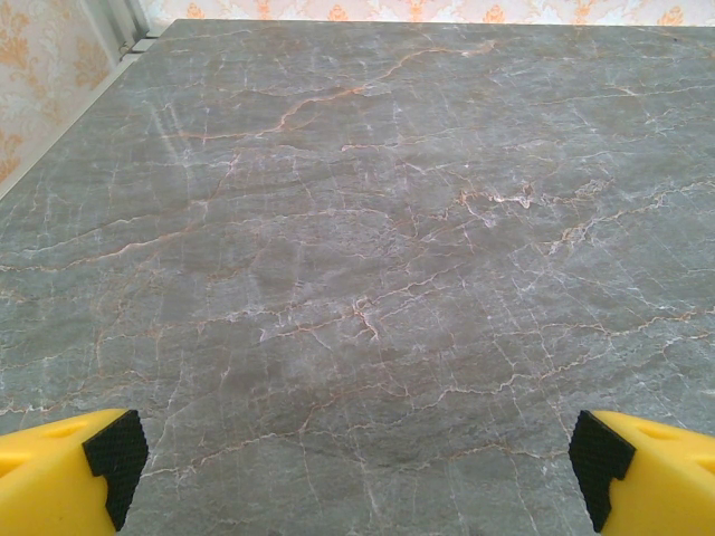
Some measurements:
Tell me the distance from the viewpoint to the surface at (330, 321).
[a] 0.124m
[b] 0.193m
b
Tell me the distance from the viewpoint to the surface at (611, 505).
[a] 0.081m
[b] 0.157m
a
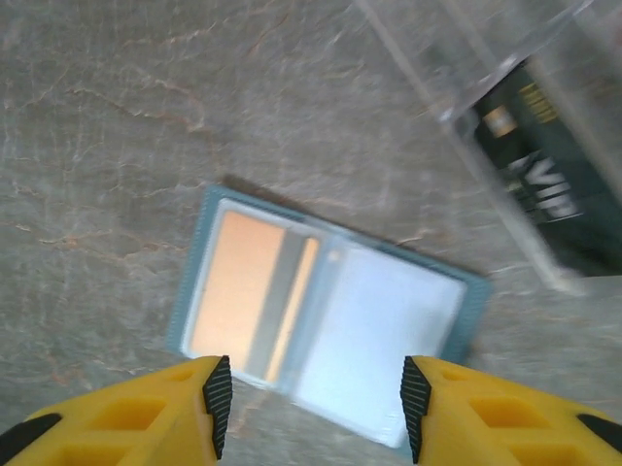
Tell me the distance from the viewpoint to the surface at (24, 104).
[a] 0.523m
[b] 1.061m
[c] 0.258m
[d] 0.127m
c
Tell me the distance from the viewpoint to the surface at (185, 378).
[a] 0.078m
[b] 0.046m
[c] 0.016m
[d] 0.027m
a
